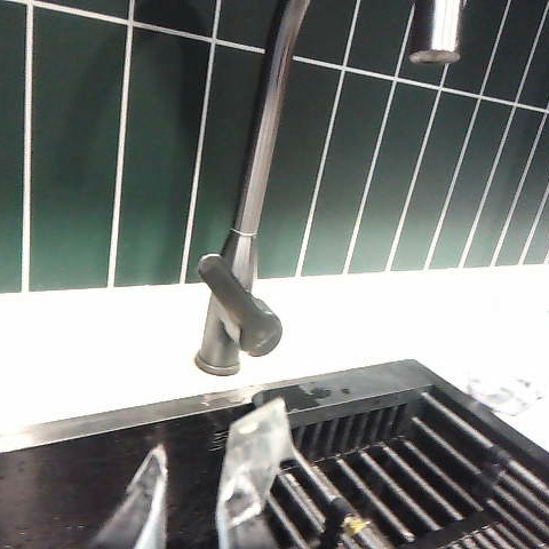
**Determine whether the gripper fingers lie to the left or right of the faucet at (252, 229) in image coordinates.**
Left.

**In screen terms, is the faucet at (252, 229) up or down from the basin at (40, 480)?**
Up.

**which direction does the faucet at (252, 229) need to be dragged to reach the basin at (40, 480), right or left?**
Left.

